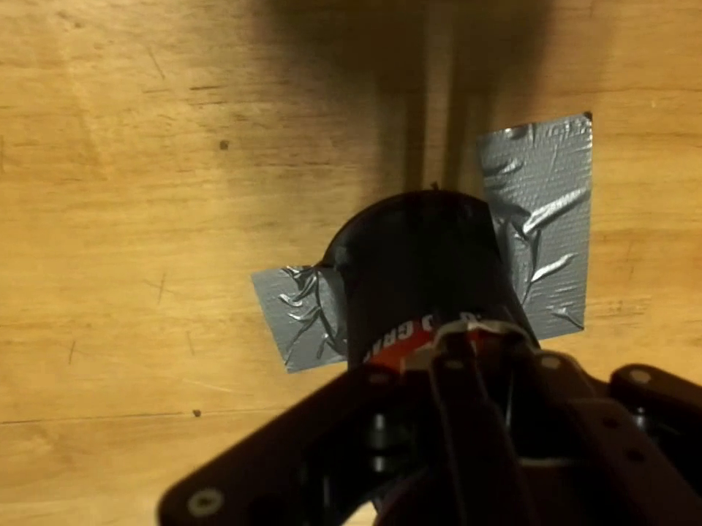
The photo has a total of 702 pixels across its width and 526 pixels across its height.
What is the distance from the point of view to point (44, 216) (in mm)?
244

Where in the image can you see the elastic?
(494, 325)

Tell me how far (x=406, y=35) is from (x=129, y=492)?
331 mm

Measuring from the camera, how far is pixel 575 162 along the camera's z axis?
0.759 feet

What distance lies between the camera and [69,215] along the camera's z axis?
24.4cm

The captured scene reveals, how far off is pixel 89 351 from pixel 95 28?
16.6 centimetres

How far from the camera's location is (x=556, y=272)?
26.1cm

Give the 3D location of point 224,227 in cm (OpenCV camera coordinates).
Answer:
(-5.8, -1.6, 24.9)

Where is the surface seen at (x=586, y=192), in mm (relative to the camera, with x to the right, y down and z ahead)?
(107, -32, 240)

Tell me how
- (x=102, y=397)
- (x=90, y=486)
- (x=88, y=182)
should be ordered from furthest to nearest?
(x=90, y=486)
(x=102, y=397)
(x=88, y=182)

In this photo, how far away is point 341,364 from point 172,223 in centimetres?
11.8

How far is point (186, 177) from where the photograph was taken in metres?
0.235

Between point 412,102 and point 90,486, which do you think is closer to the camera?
point 412,102

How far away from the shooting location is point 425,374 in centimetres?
13.0

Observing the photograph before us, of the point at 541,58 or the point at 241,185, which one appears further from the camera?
the point at 241,185

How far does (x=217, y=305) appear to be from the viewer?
10.82 inches

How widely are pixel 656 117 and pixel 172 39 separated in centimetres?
19.8

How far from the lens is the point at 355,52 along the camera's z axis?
0.675ft
